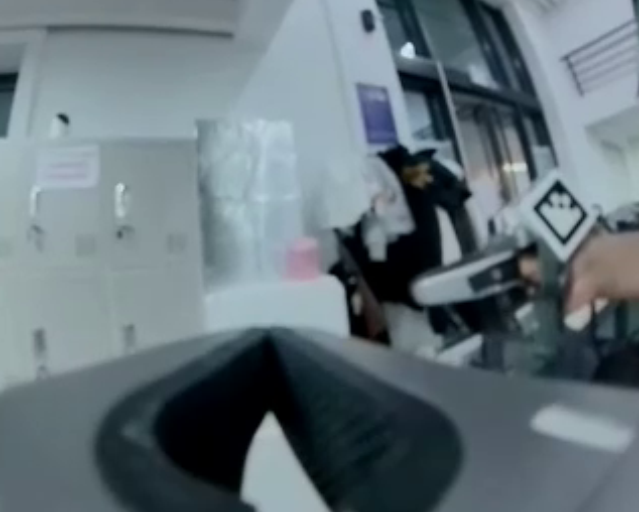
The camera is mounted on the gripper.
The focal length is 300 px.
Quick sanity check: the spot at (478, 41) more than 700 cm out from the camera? No.
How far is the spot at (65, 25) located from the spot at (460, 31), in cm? Approximately 437.1 cm.
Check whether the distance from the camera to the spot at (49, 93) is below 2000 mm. Yes.
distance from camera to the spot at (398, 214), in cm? Approximately 149.5 cm.
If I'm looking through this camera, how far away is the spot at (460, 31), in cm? Approximately 321.5 cm.
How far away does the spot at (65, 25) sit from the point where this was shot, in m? Approximately 0.932 m.
